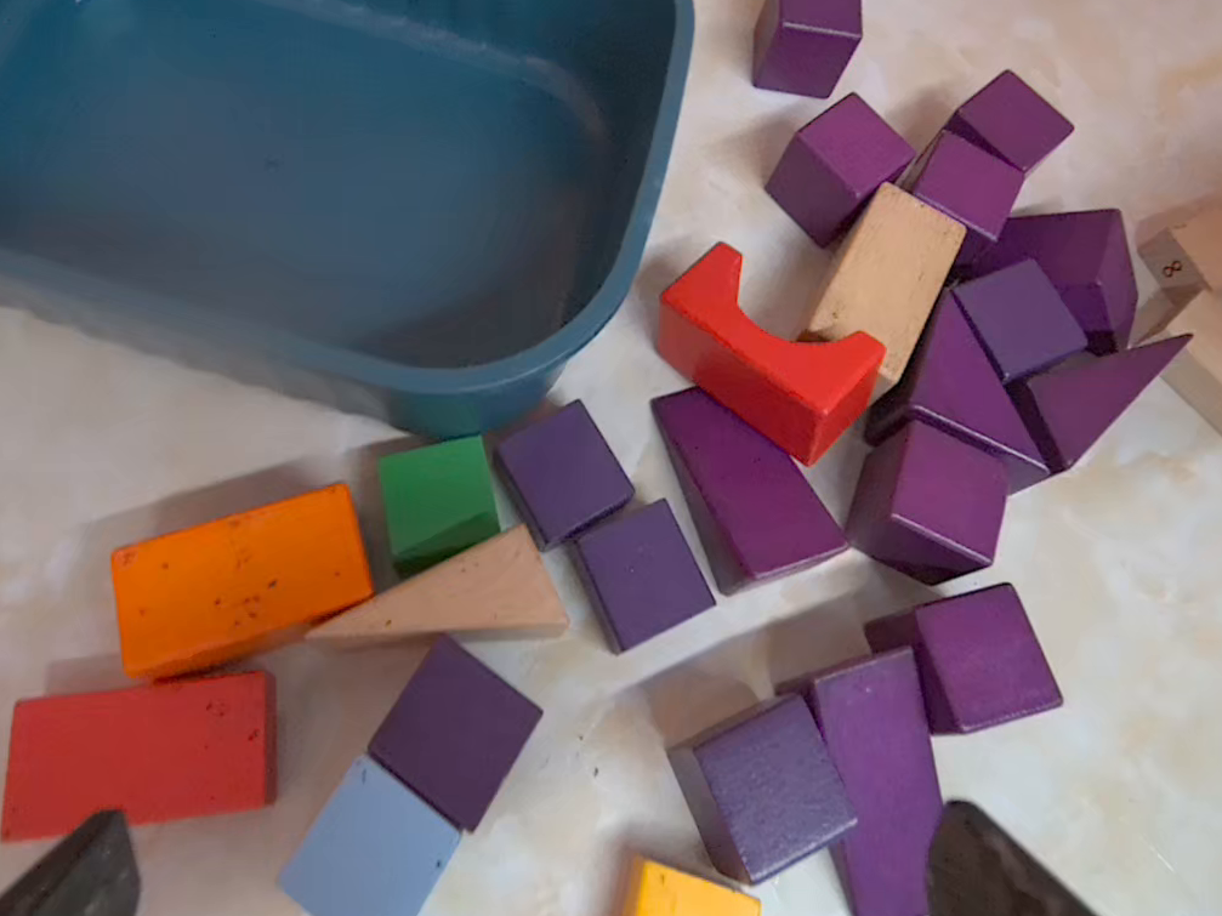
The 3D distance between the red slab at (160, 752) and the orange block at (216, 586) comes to 3.9 centimeters.
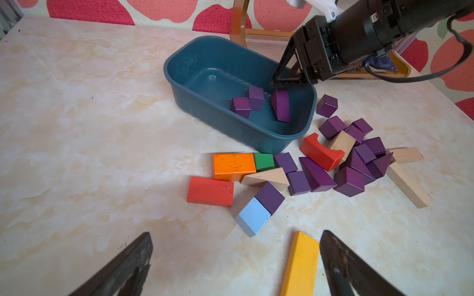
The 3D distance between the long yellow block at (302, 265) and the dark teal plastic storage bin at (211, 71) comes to 35.4 centimeters.
